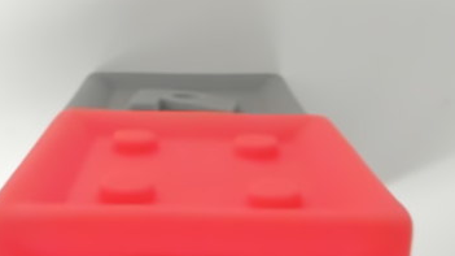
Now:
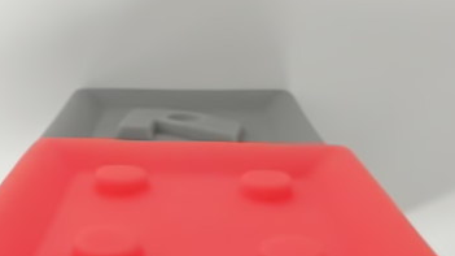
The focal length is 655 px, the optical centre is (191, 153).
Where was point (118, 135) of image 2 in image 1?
[130, 108]
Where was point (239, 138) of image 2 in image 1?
[234, 111]
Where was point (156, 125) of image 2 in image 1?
[162, 102]
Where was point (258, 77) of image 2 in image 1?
[252, 61]
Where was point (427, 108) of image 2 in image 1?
[403, 89]
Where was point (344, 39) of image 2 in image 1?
[329, 27]
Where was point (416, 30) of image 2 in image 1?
[393, 18]
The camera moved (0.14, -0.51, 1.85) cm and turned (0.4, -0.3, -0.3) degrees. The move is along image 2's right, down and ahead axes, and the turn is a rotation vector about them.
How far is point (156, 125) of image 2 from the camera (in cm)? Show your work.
In image 1: (162, 102)
Lens distortion: small
Without the rotation = (162, 102) rotated by (-0.4, 0.3, 0.3) degrees = (166, 106)
Disparity in y = 106 - 125 = -19 px
Pixels from centre = 106 - 153 = -47 px
Depth = (focal length * move down - pixels from centre * move ahead) / disparity = (655 * (-0.51) - (-47) * 1.85) / (-19) = (-334.05 - (-86.95)) / (-19) = -247.1 / (-19) = 13.0 cm
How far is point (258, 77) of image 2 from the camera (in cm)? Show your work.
In image 1: (252, 61)
Lens distortion: small
Without the rotation = (252, 61) rotated by (-0.4, 0.3, 0.3) degrees = (256, 66)
Disparity in y = 66 - 77 = -11 px
Pixels from centre = 66 - 153 = -87 px
Depth = (focal length * move down - pixels from centre * move ahead) / disparity = (655 * (-0.51) - (-87) * 1.85) / (-11) = (-334.05 - (-160.95)) / (-11) = -173.1 / (-11) = 15.7 cm
